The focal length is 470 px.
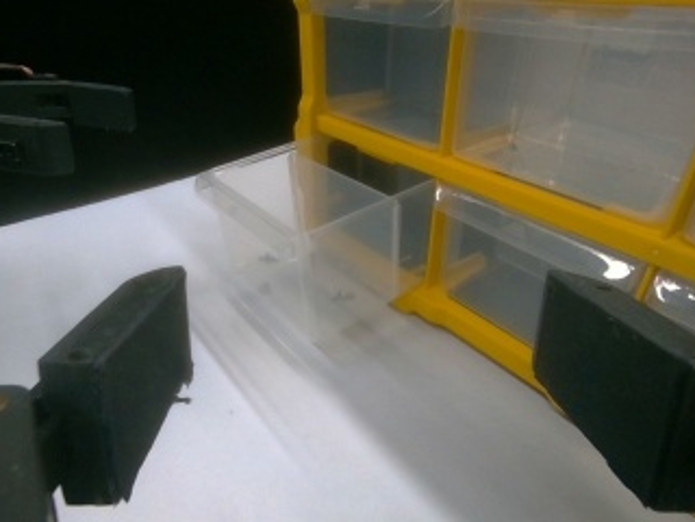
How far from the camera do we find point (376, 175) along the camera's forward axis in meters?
0.370

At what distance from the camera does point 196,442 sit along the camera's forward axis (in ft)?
0.842

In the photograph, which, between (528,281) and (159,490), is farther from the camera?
(528,281)

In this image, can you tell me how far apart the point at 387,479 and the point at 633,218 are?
0.168 meters

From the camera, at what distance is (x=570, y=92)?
21.9 cm

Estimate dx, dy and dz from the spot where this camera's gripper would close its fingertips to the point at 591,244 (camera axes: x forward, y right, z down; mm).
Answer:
(114, 112, -14)

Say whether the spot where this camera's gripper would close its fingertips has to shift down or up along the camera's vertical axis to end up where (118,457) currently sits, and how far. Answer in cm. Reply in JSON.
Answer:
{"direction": "down", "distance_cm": 2.1}

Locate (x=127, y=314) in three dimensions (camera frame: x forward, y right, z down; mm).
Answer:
(73, -35, 8)

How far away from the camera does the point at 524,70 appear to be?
0.233 meters

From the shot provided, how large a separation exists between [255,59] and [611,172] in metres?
0.634

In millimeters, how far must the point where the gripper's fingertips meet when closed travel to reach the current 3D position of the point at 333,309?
174

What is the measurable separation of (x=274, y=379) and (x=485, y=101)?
0.664 feet

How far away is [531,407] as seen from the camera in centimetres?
27.8

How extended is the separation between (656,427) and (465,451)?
0.199 meters

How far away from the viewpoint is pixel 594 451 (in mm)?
254

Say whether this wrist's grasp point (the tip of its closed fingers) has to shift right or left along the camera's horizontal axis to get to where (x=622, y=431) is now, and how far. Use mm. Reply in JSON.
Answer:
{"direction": "right", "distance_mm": 42}

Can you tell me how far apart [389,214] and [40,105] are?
0.219 meters

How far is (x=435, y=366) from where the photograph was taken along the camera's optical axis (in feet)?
0.999

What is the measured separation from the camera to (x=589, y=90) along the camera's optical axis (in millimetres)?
213

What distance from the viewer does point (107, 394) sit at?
0.062 m

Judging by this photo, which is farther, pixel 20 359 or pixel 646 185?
pixel 20 359

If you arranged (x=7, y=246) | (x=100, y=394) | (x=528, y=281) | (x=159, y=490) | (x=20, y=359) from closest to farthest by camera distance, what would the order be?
(x=100, y=394), (x=159, y=490), (x=528, y=281), (x=20, y=359), (x=7, y=246)

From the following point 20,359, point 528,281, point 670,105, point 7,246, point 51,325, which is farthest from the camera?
point 7,246

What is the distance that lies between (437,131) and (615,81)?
98 mm

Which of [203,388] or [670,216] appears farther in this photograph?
[203,388]

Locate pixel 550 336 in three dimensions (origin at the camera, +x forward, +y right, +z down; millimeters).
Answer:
(96, 40, 15)

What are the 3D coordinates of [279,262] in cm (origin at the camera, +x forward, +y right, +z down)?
(30.1, -4.4, 0.1)
